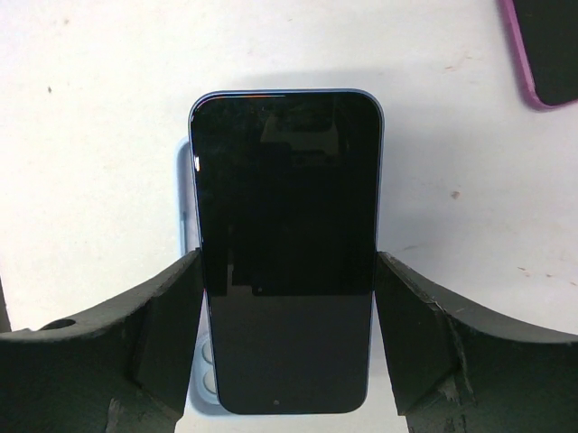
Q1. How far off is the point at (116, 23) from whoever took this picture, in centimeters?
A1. The point at (116, 23) sits about 17.3 cm away.

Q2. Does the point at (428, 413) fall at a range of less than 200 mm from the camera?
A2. Yes

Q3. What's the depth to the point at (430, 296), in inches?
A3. 3.7 in from the camera.

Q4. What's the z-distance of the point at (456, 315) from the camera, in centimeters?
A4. Around 8.1 cm.

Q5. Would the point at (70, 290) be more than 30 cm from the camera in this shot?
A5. No

